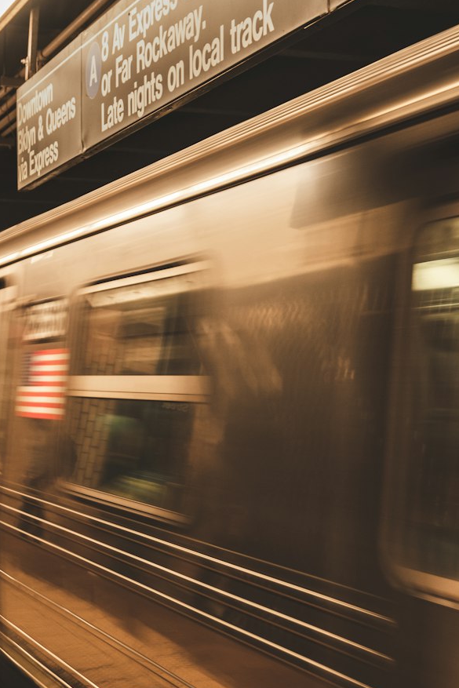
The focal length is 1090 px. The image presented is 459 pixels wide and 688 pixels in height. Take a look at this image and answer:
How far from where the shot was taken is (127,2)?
4605mm

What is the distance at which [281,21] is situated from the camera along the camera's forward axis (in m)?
3.51

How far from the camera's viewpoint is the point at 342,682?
2.54 metres

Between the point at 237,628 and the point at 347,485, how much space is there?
2.31 ft

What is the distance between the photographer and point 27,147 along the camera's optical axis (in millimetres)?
5854

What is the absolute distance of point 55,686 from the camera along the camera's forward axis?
15.3ft

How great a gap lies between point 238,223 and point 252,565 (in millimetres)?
996

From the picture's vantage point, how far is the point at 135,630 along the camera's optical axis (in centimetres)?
382

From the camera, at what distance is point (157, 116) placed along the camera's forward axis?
4.47m

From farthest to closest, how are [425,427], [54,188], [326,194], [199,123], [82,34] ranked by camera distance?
[54,188] → [199,123] → [82,34] → [326,194] → [425,427]

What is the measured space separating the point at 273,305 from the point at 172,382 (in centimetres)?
66

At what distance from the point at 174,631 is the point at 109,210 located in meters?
1.70

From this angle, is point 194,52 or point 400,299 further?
point 194,52

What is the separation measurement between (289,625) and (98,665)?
63.4 inches

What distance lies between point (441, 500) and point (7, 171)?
10903mm

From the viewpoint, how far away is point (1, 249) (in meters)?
5.82

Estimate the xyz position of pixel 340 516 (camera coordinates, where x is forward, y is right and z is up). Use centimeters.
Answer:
(260, 26, -41)

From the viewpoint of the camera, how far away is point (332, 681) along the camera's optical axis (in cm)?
258

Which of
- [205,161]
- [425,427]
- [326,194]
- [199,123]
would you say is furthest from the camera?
[199,123]

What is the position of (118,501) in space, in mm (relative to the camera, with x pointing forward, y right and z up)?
(3953, -403, -571)

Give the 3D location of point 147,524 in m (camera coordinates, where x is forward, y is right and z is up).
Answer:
(3.66, -0.28, -0.61)

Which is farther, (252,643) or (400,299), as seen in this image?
(252,643)

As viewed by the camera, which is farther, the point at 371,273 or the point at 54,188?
the point at 54,188
